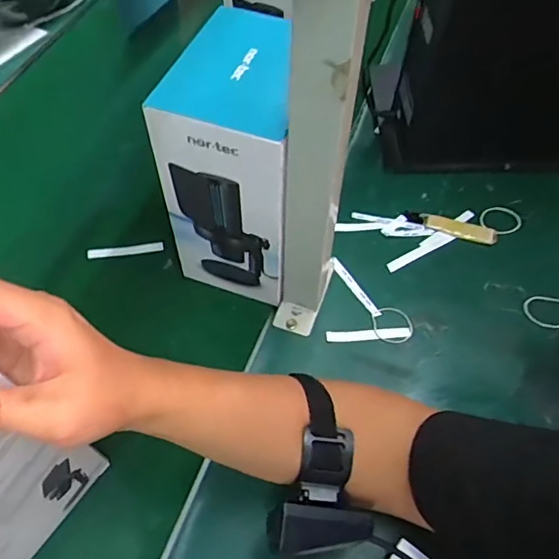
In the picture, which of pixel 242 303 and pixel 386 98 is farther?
pixel 386 98

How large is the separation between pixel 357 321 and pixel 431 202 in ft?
0.66

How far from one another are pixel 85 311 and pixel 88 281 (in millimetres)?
36

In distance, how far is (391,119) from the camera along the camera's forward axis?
0.69m

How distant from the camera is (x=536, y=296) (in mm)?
576

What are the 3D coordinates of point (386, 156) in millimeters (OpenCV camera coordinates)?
(142, -163, 701)

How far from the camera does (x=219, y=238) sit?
0.51 metres

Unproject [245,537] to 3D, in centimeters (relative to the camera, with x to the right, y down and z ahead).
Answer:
(-2.8, 21.4, 43.8)

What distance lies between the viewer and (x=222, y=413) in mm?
352

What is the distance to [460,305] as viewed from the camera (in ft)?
1.89

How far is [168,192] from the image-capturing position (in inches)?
18.90

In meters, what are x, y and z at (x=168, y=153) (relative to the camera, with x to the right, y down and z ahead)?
(-0.092, -0.104, 0.435)

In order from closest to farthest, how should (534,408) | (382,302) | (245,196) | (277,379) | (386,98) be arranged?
(277,379)
(245,196)
(534,408)
(382,302)
(386,98)

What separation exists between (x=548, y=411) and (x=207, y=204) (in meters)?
0.38

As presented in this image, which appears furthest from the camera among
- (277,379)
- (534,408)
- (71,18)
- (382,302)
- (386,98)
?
(71,18)

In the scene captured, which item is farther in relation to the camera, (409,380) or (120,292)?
(120,292)

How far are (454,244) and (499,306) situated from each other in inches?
3.92

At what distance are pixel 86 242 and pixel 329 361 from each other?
316mm

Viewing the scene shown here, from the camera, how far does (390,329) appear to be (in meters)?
0.55

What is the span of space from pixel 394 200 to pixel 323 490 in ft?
1.33

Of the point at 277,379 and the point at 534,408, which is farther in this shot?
the point at 534,408

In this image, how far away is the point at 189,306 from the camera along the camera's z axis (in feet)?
2.02

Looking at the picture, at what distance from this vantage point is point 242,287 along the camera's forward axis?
1.876ft
